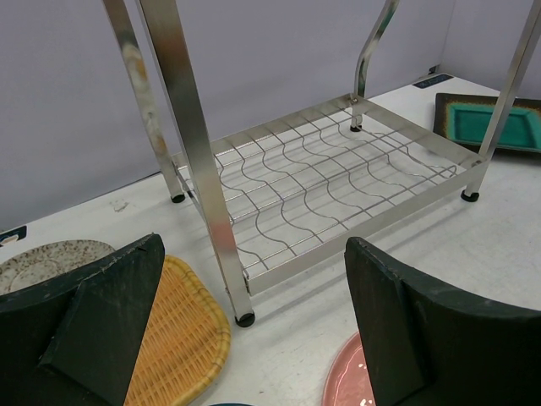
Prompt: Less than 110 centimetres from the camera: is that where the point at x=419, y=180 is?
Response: yes

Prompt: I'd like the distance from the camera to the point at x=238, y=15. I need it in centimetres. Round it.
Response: It's 57 centimetres away.

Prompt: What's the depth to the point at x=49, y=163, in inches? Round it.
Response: It's 22 inches away.

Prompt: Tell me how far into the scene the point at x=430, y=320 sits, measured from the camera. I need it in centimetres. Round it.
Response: Approximately 7 centimetres.

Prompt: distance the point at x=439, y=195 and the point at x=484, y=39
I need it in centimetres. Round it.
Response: About 57 centimetres, straight-line.

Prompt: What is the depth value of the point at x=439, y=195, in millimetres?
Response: It's 434 millimetres away.

